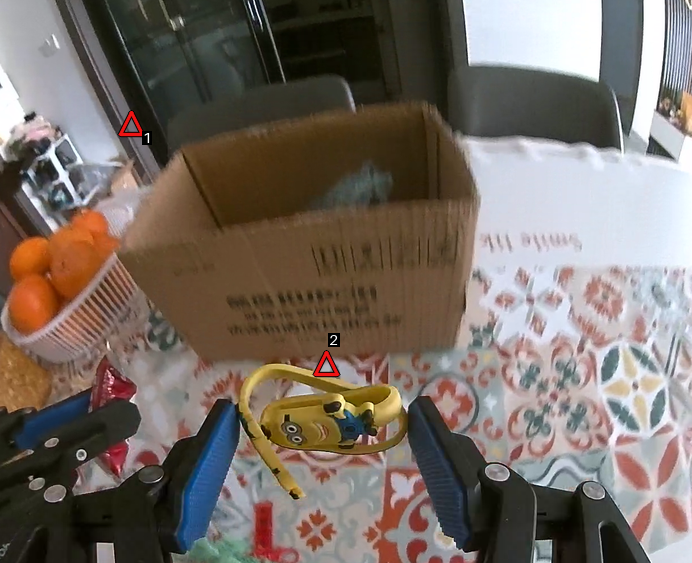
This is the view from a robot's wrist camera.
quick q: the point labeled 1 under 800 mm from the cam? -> no
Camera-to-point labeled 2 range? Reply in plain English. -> Close to 295 mm.
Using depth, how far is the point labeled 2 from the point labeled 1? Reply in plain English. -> About 1699 mm, straight-line.
